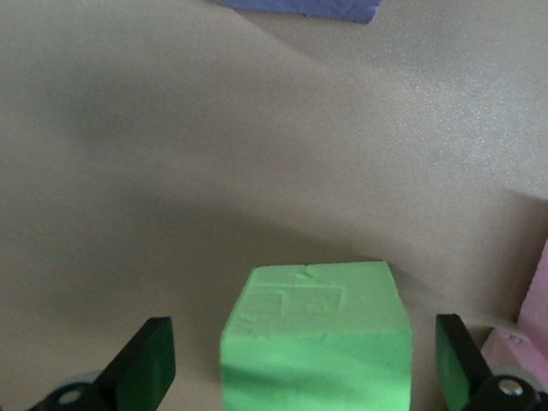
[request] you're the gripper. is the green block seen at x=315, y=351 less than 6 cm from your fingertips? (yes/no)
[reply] Yes.
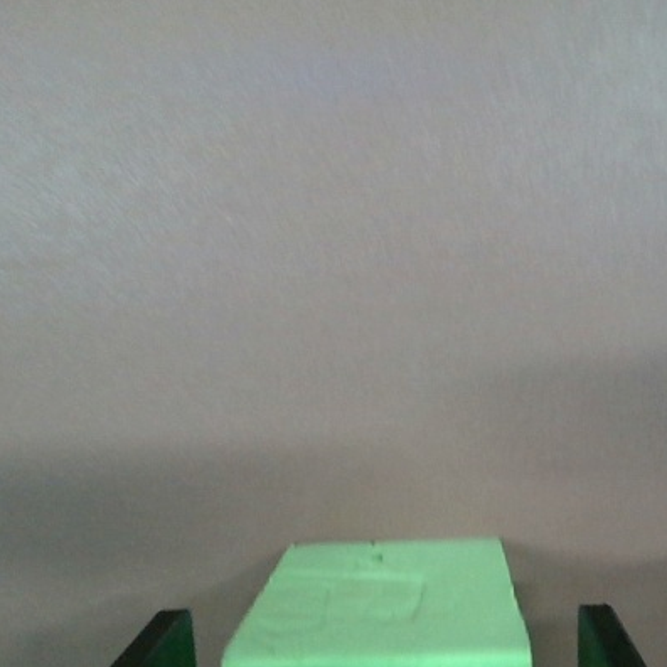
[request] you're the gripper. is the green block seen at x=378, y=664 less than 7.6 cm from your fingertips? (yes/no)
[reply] Yes.
